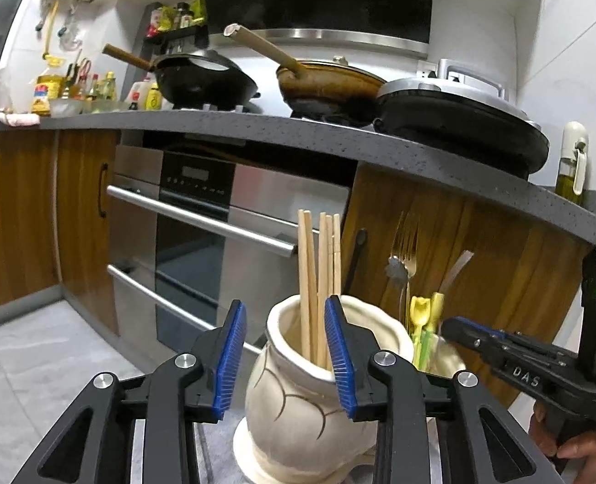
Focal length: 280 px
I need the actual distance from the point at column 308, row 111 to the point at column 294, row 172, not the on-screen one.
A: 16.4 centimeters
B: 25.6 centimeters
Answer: B: 25.6 centimeters
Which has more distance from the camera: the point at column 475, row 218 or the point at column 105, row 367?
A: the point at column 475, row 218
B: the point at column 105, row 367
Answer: B: the point at column 105, row 367
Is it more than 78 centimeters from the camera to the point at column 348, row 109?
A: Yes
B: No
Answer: B: No
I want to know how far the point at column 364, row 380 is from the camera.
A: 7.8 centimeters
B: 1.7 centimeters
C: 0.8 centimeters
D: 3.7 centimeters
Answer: A: 7.8 centimeters
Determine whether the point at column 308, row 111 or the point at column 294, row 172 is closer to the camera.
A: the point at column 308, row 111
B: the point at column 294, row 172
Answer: B: the point at column 294, row 172
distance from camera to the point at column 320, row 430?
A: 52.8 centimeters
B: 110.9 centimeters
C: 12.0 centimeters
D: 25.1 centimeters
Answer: C: 12.0 centimeters
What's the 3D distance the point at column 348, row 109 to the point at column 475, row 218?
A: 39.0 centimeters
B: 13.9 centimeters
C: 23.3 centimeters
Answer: A: 39.0 centimeters
